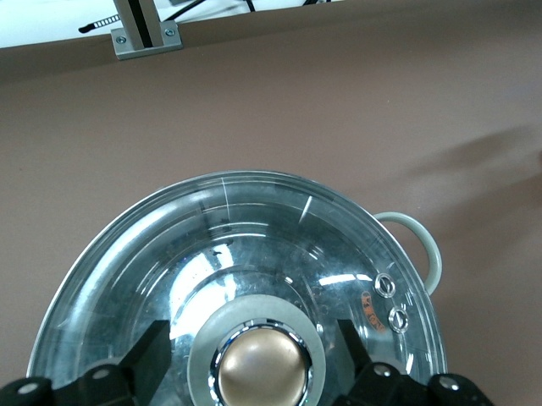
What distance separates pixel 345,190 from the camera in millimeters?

It's 383 millimetres away.

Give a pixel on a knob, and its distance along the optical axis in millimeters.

263,372, 140 millimetres

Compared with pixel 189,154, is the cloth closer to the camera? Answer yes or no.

I don't see the cloth anywhere in the frame.

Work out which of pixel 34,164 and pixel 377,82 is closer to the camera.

Pixel 34,164 is closer to the camera.

